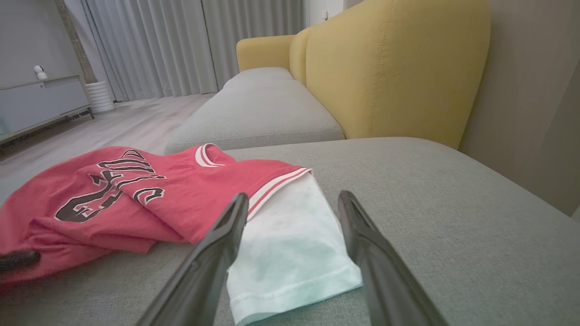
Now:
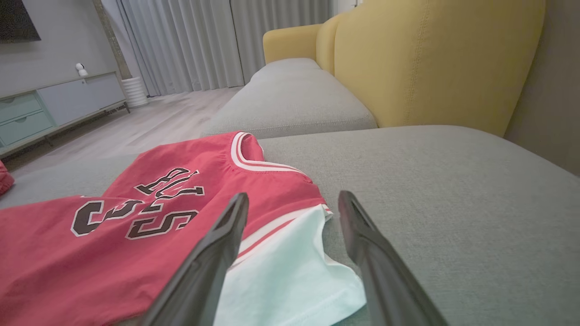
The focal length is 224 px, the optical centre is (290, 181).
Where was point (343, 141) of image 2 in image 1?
[307, 154]
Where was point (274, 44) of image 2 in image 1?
[248, 53]
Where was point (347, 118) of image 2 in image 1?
[315, 129]
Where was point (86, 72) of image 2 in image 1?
[45, 75]
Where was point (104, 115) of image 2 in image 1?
[65, 121]
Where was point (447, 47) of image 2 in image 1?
[404, 64]
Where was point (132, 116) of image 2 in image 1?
[97, 122]
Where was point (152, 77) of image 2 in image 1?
[119, 81]
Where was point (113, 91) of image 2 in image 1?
[76, 96]
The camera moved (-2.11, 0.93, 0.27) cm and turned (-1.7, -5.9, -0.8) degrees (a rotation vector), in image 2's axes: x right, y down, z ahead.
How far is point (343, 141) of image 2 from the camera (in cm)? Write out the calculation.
Match in image 1: (307, 154)
Lens distortion: small
With the camera's turn undone = (307, 154) rotated by (1.7, 5.9, 0.8) degrees = (331, 147)
Shift in x = 331 - 343 = -12 px
Pixels from centre = 331 - 290 = 41 px
Depth = (focal length * move right - pixels from centre * move ahead) / shift = (224 * (-2.11) - 41 * 0.27) / (-12) = (-472.64 - 11.07) / (-12) = -483.71 / (-12) = 40.3 cm
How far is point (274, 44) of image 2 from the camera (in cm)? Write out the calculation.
Match in image 1: (248, 53)
Lens distortion: small
With the camera's turn undone = (248, 53) rotated by (1.7, 5.9, 0.8) degrees = (273, 45)
Shift in x = 273 - 274 = -1 px, too small to triangulate
Estimated depth: about 263.4 cm
